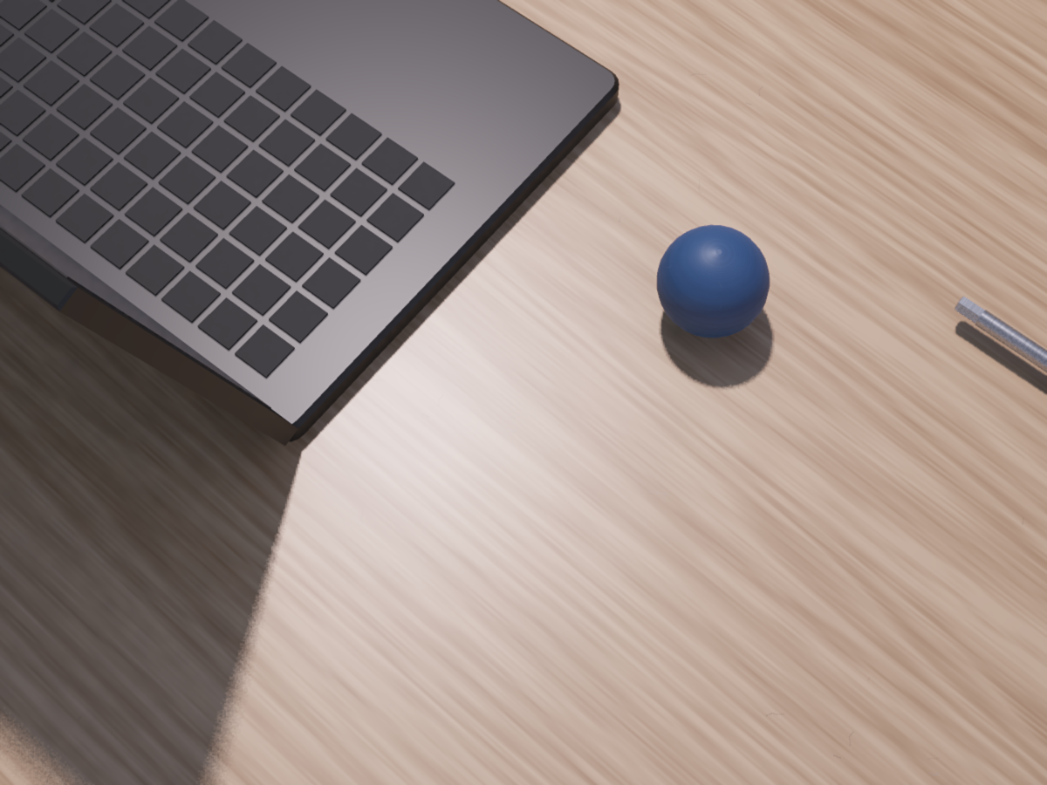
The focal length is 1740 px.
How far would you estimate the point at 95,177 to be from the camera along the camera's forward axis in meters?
0.690

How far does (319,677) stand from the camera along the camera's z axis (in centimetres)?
61.0

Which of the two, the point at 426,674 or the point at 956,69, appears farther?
the point at 956,69

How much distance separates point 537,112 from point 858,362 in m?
0.164

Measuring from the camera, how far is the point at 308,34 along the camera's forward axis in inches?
28.44

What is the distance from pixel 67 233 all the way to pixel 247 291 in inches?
3.03

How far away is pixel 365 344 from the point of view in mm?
656

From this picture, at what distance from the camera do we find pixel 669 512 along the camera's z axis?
2.095ft

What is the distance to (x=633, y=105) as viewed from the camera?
72.1cm

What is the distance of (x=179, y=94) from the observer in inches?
27.88

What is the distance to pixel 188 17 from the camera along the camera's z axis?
28.54 inches

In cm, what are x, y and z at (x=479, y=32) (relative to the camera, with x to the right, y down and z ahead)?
(-1.8, -15.0, 72.3)

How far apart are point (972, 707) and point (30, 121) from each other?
428 millimetres

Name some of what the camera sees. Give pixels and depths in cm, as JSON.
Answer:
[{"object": "ball", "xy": [713, 281], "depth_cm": 63.7}]

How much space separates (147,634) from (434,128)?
232mm

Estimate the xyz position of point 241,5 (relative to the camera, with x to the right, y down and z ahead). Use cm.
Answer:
(-11.8, -16.2, 72.9)

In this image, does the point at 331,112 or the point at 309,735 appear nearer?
the point at 309,735

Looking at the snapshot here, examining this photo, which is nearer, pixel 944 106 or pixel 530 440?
pixel 530 440
